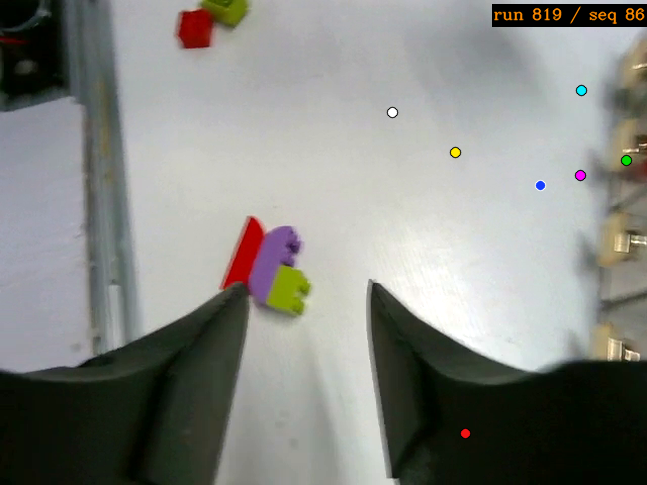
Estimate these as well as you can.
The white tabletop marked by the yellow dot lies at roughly 35.2 centimetres from the camera.
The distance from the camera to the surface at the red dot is 5.4 centimetres.
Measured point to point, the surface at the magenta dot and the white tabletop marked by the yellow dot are 10.6 centimetres apart.
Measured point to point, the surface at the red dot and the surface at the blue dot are 33.5 centimetres apart.
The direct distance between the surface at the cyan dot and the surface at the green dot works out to 10.7 centimetres.
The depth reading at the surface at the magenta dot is 33.4 centimetres.
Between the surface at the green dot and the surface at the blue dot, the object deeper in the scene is the surface at the blue dot.
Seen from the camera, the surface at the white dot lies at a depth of 37.2 centimetres.
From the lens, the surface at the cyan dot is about 36.0 centimetres away.
